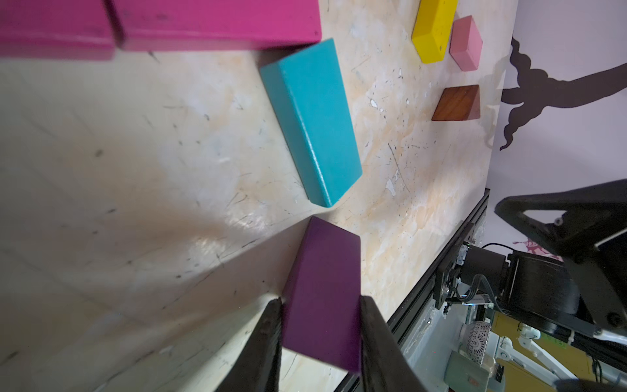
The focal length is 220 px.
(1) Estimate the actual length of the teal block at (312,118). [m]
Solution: 0.059
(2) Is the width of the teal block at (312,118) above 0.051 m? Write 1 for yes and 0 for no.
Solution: 0
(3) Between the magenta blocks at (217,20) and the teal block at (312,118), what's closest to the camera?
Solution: magenta blocks
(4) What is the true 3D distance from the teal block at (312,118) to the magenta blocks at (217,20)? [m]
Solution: 0.040
